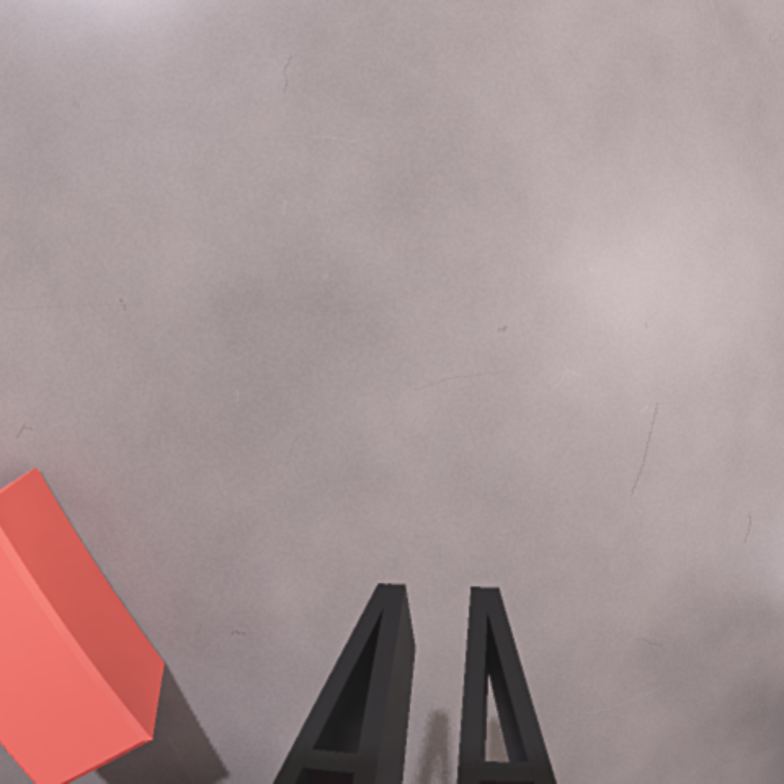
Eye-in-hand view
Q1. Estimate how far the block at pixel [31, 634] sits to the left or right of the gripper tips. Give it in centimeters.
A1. About 7.5 cm to the left.

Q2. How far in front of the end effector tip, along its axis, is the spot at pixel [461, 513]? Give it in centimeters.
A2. About 5.7 cm.

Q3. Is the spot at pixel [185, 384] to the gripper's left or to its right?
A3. From what I can see, left.

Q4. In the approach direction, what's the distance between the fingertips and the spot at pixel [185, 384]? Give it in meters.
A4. Approx. 0.054 m.

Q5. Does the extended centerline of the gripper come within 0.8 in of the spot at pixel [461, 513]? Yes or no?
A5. no

